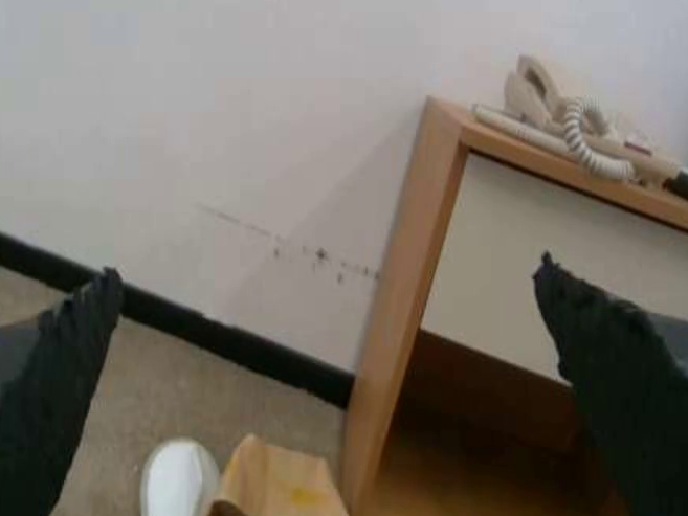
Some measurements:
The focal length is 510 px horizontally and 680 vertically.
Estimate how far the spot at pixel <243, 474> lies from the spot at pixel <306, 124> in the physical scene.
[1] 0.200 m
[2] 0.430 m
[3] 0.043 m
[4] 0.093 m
[2]
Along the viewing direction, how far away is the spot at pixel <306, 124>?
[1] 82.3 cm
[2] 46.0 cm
[1]
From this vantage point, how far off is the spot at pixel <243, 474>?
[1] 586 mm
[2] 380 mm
[1]
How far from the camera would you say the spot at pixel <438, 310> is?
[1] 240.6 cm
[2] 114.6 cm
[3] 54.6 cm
[3]
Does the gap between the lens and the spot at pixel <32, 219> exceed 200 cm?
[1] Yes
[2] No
[2]
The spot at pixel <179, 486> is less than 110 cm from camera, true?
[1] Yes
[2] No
[1]
